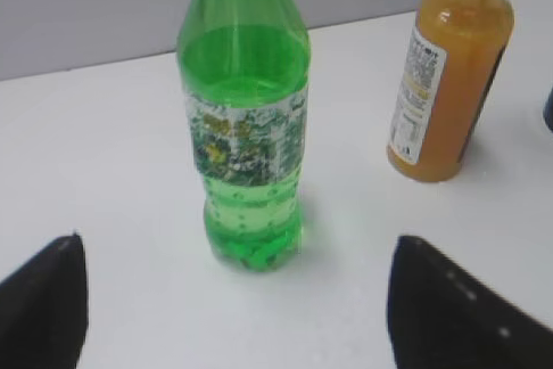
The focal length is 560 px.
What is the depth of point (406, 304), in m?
0.108
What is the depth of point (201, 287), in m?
0.326
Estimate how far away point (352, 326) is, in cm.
30.9
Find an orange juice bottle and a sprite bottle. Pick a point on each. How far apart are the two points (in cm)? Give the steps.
Orange juice bottle: at (463, 27), depth ≈ 29.1 cm
Sprite bottle: at (242, 48), depth ≈ 22.9 cm
Difference across the image ≈ 11.8 cm
Depth difference = 29.1 − 22.9 = 6.2 cm
Distance = √(difference across the image² + depth difference²) = √(11.8² + 6.2²) = 13.3 cm
